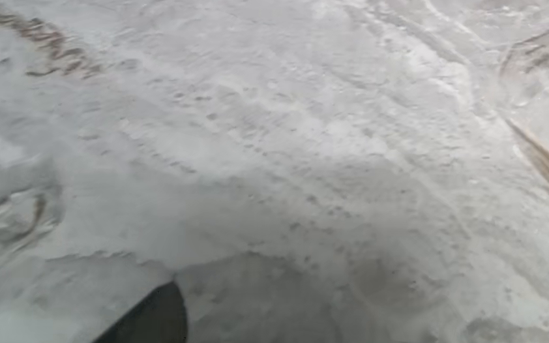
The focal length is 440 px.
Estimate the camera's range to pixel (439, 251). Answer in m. About 0.154 m
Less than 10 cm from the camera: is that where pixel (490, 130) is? Nope
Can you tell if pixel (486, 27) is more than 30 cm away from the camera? Nope
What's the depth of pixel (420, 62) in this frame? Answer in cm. About 18.3 cm
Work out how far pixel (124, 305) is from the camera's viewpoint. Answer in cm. About 16.7 cm
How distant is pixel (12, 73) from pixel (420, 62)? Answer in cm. About 16.7 cm
